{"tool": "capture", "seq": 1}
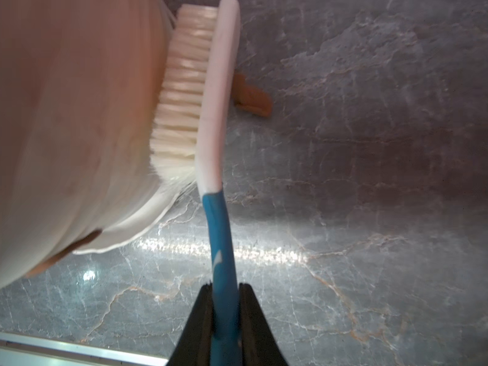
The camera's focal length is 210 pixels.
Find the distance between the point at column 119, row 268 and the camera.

18.6 cm

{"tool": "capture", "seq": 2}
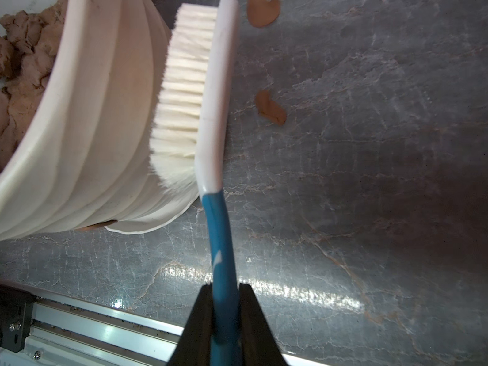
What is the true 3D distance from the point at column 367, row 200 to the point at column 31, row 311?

44.8 cm

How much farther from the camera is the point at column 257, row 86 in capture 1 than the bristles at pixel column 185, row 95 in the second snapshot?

9.0 cm

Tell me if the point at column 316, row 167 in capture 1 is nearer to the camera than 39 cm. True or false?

true

